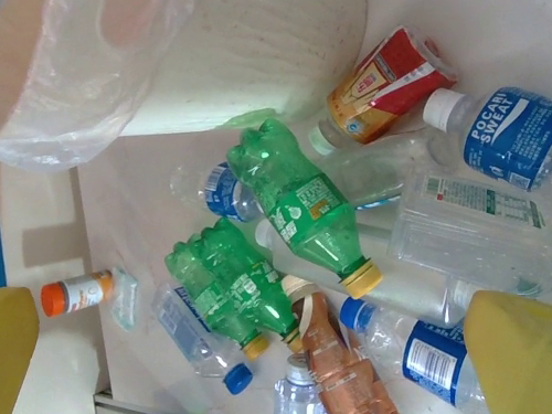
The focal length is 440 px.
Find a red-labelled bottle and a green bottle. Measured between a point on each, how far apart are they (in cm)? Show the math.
Red-labelled bottle: pixel (384, 83), depth ≈ 33.9 cm
Green bottle: pixel (308, 210), depth ≈ 33.2 cm
Offset in the image plane ≈ 11.6 cm
Depth offset = 33.9 - 33.2 = 0.7 cm
Total distance = √(offset in the image plane² + depth offset²) = √(11.6² + 0.7²) = 11.6 cm
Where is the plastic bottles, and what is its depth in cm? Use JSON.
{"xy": [337, 255], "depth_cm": 33.3}
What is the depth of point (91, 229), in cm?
81.2
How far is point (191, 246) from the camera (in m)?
0.517
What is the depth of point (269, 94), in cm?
36.6
